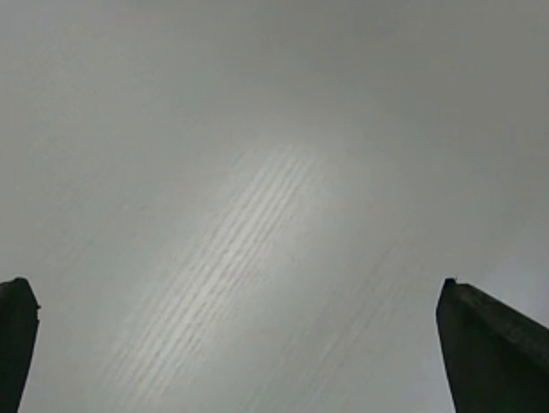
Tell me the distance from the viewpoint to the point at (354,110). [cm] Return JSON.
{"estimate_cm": 48.5}
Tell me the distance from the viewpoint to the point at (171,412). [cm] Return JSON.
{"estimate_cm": 38.4}
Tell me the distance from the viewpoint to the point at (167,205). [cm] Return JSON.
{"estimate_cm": 43.0}
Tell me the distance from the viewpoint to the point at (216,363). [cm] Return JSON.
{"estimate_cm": 39.9}
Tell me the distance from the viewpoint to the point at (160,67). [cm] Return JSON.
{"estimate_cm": 46.5}
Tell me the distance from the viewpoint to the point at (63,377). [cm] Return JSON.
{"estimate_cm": 37.9}
